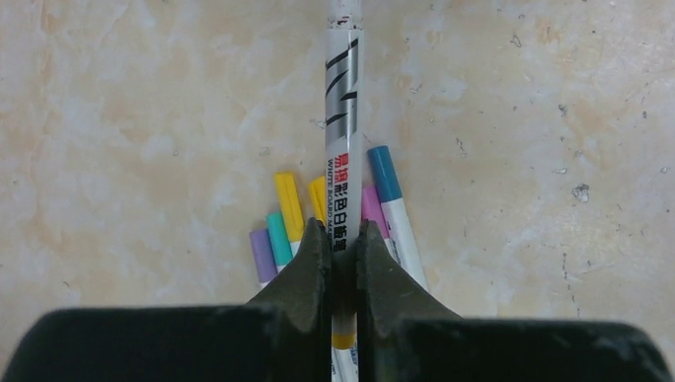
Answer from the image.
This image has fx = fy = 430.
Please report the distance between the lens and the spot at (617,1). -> 20.3 centimeters
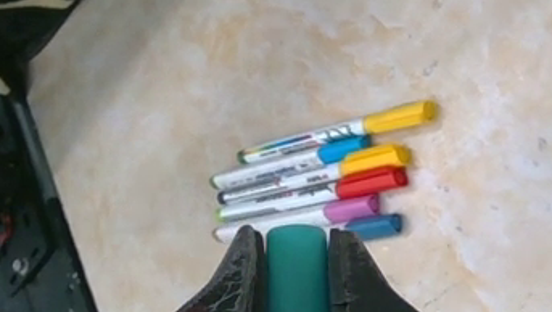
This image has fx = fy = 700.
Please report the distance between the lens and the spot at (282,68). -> 45.3 centimeters
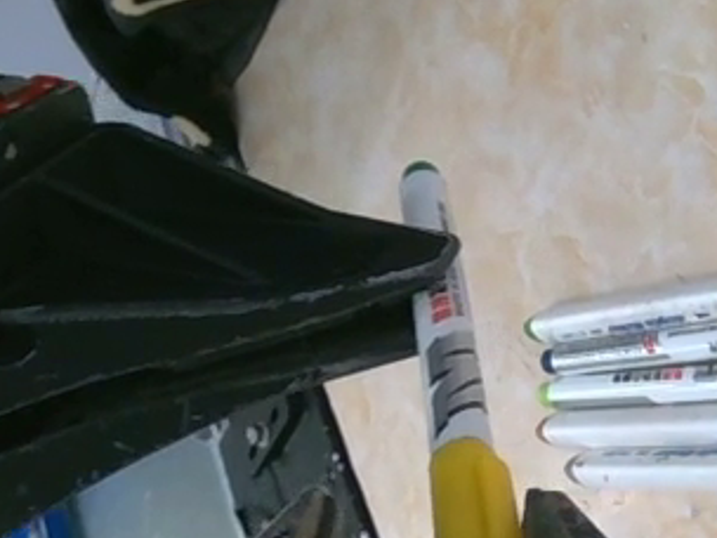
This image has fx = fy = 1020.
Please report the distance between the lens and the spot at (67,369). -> 17.3 centimeters
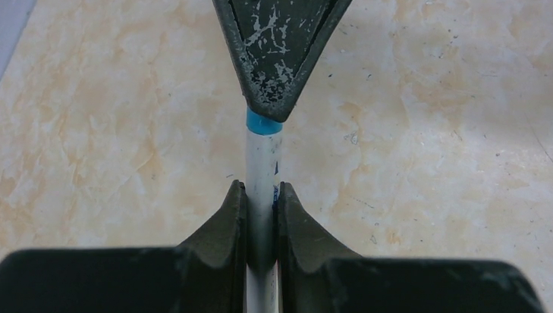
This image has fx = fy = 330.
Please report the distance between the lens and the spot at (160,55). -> 34.8 centimeters
